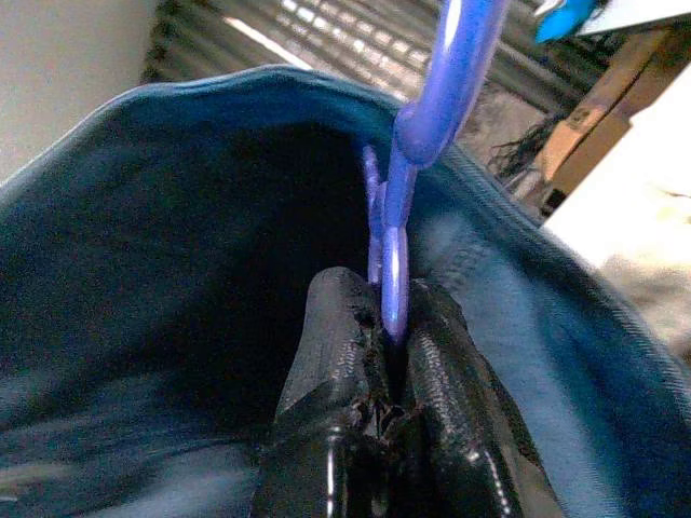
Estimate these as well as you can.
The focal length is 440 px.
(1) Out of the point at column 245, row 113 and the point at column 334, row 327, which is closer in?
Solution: The point at column 334, row 327, I think.
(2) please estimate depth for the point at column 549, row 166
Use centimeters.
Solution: Approximately 109.9 centimetres.
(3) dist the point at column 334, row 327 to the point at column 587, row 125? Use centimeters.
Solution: Looks like 119.8 centimetres.
